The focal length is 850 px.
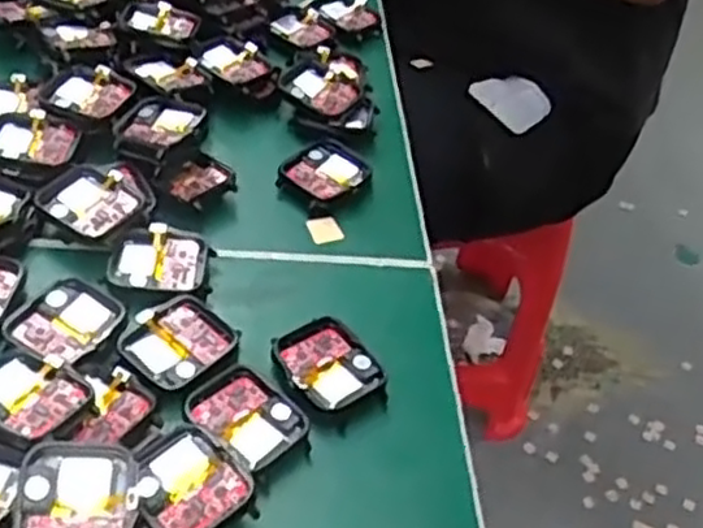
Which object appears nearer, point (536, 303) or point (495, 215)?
point (495, 215)

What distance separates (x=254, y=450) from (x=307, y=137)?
7.78 inches

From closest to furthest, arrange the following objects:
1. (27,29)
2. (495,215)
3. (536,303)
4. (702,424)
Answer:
(27,29) → (495,215) → (536,303) → (702,424)

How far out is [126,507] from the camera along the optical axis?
0.277 meters

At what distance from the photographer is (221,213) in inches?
16.29

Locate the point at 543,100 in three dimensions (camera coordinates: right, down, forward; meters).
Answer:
(0.171, -0.145, 0.765)

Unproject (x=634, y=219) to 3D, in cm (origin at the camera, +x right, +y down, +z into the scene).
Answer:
(54.1, -8.6, 164.5)

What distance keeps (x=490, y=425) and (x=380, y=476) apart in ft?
3.066

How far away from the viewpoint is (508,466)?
1193mm

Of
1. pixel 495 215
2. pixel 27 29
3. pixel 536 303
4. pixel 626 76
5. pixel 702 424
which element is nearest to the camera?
pixel 27 29

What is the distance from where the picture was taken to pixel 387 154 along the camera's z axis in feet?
1.540

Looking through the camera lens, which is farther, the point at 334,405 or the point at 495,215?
the point at 495,215

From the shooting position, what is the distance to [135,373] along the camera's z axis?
335 mm

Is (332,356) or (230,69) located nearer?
(332,356)

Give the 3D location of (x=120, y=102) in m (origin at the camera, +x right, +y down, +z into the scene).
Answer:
(-0.118, -0.082, 0.431)

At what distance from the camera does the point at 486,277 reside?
146.5 centimetres

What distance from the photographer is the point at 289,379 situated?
345 millimetres

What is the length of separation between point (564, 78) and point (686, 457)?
0.748 metres

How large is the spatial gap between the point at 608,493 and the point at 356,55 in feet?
2.885

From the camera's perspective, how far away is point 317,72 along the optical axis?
19.14 inches

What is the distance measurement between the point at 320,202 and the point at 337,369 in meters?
0.103

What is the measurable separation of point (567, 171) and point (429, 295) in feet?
1.426

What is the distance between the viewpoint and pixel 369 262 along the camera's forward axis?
412 millimetres
